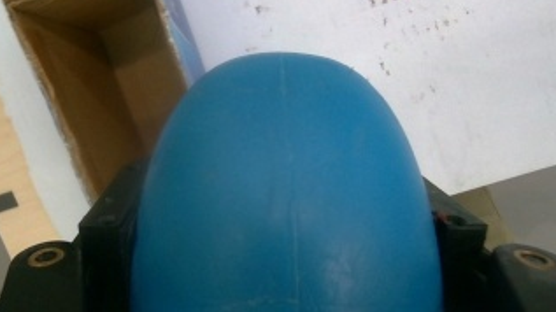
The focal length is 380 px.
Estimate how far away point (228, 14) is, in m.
0.39
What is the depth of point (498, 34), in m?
0.38
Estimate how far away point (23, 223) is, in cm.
46.6
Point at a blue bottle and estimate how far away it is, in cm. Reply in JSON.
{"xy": [285, 211], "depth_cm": 6.6}
